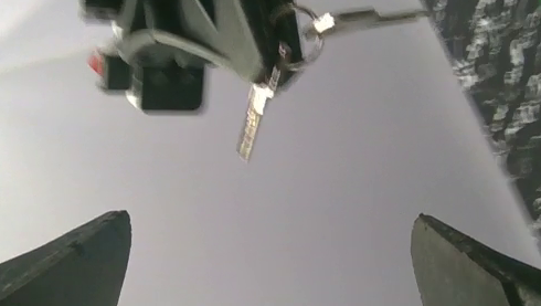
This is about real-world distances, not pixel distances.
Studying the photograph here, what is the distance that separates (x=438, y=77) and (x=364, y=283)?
386 millimetres

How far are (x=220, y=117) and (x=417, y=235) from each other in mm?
739

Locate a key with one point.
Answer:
(253,123)

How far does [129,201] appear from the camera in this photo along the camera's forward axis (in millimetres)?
816

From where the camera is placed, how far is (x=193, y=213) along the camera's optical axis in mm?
790

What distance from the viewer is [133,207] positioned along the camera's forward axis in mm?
811

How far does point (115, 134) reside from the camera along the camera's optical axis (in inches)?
34.69

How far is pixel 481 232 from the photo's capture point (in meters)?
0.71

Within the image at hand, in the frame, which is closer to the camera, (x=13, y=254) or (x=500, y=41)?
(x=500, y=41)

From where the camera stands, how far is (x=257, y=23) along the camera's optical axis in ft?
0.47

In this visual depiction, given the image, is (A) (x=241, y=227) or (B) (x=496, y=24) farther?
(A) (x=241, y=227)

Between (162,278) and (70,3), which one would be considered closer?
(162,278)

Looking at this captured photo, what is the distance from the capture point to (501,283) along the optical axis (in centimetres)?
8.9

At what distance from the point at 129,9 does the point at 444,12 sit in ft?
2.27

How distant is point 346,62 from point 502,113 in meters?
0.30

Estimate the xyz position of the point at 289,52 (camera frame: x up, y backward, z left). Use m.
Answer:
(0.030, -0.144, -0.006)

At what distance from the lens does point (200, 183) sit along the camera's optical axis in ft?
2.66

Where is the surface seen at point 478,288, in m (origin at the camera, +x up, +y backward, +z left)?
(-0.028, -0.098, -0.044)
